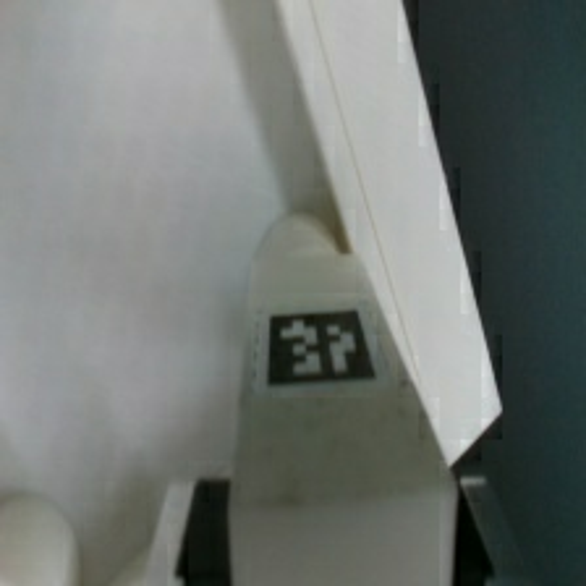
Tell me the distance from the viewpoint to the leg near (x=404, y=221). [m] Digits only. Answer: 0.117
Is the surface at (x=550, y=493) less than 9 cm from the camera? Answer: No
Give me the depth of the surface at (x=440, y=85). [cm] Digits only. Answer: 13.9
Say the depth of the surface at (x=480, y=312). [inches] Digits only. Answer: 6.1
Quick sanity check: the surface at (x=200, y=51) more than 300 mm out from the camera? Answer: No
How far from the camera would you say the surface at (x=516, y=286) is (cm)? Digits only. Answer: 15.5
